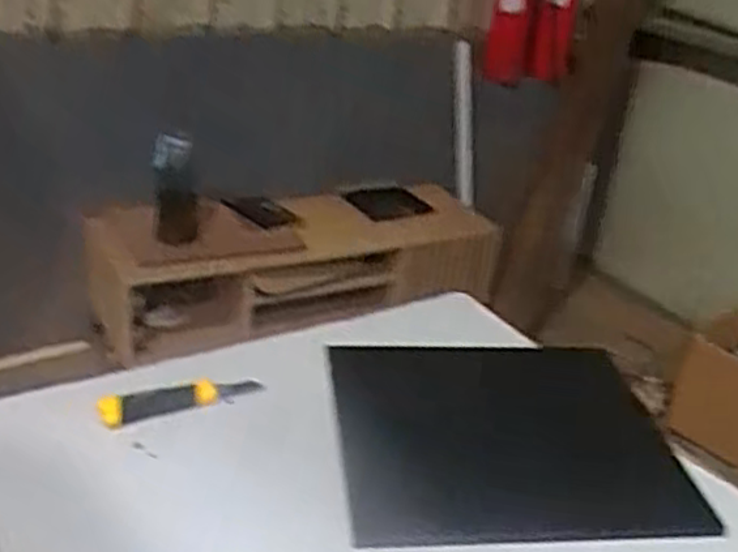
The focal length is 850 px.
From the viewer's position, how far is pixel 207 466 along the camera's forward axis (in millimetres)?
910

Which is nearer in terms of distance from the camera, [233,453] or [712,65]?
[233,453]

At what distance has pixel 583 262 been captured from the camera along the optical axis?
2724 mm

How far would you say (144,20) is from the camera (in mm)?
2224

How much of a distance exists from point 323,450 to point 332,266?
1.578 meters

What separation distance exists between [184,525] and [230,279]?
150.4 cm

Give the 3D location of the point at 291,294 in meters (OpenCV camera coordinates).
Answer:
(-0.225, 0.054, 2.498)

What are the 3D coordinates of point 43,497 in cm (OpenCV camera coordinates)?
(-35.0, 23.9, 92.3)

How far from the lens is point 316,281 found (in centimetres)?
250.8

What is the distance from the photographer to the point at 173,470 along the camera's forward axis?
2.982 ft

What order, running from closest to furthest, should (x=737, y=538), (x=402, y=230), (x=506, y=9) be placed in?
(x=737, y=538) < (x=506, y=9) < (x=402, y=230)

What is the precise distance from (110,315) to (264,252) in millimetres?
457

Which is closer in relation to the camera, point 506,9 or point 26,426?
point 26,426

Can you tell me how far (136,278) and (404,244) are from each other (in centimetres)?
75.0

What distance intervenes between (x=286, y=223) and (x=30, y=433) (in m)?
1.550

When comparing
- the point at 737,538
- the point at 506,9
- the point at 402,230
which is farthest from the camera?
the point at 402,230

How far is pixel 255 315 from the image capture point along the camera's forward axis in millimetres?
2433

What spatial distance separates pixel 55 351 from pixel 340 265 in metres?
0.817

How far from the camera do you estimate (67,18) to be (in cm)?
233.5

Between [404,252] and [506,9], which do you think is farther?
[404,252]

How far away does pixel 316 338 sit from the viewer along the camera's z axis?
1.122m

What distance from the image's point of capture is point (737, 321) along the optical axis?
2460 millimetres

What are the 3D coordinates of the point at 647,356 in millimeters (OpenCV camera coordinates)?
(879, 256, 2666)
